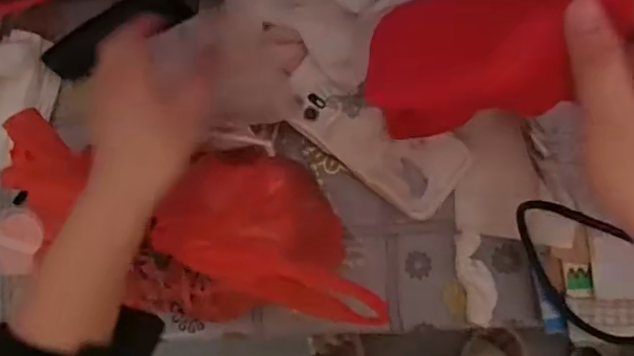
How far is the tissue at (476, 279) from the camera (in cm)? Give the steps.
Opposite edges: (464, 230), (487, 328)
Physical span ≈ 8.3 cm
Apparent span = √((487 − 464)² + (328 − 230)²) = 101 px
Focal length ≈ 610 px
Depth = focal length × physical span ÷ apparent span = 610 × 8.3 ÷ 101 = 50.1 cm
